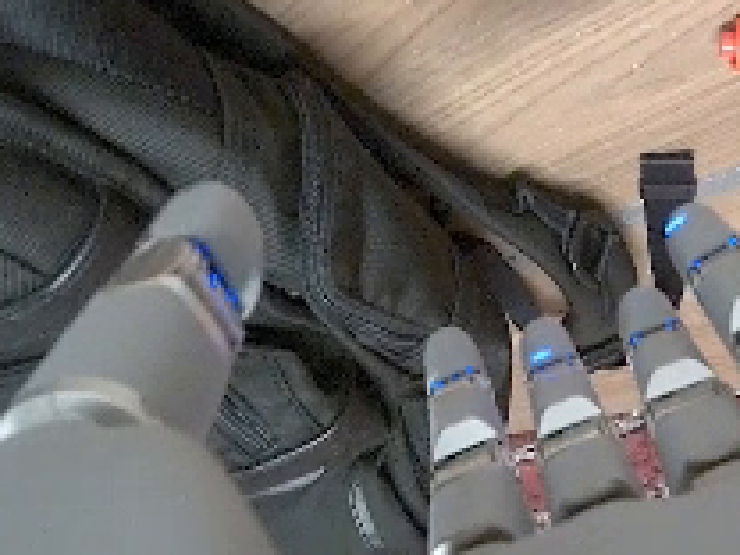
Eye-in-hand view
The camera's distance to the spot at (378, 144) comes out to 38 cm.
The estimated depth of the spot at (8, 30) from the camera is 27 cm.
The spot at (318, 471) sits 38 cm from the camera.
